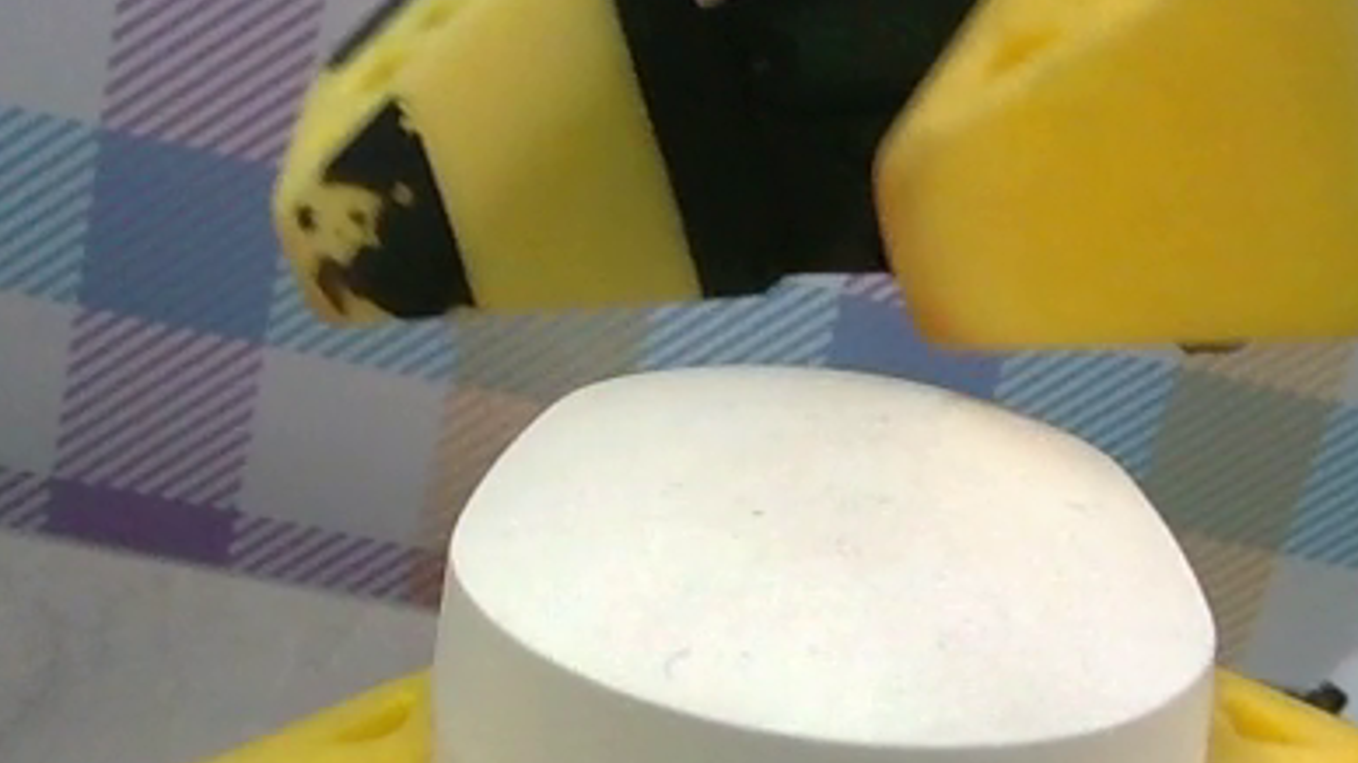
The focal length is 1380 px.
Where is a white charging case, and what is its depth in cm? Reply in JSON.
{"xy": [827, 659], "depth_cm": 5.6}
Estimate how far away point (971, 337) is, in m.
0.094
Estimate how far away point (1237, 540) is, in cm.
72.3
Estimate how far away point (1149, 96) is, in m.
0.091
